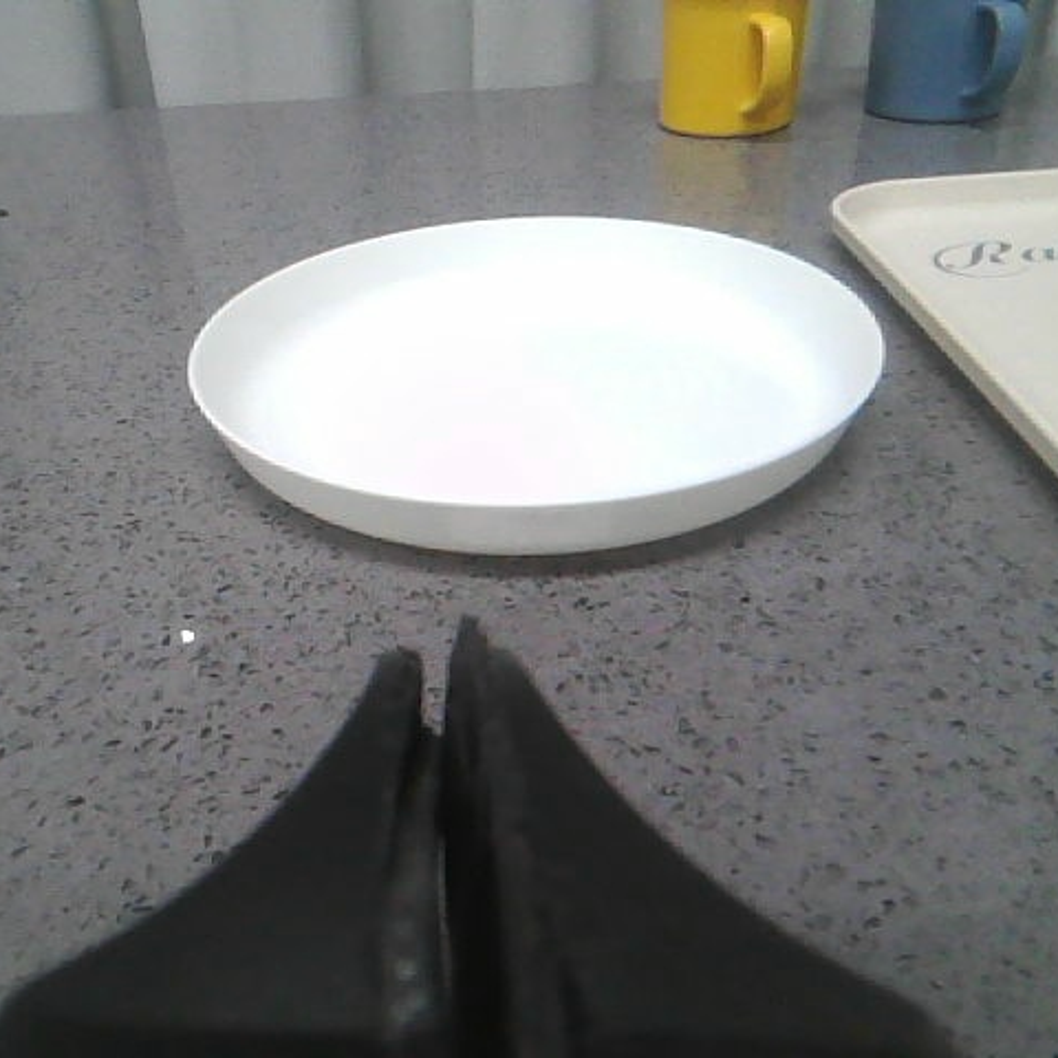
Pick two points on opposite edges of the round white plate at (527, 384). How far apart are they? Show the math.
True span ~ 16.8 cm
Edges: (190, 385), (873, 385)
Span in the image = 873 - 190 = 683 px
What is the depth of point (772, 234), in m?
0.415
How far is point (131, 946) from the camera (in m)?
0.064
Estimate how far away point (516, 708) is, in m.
0.102
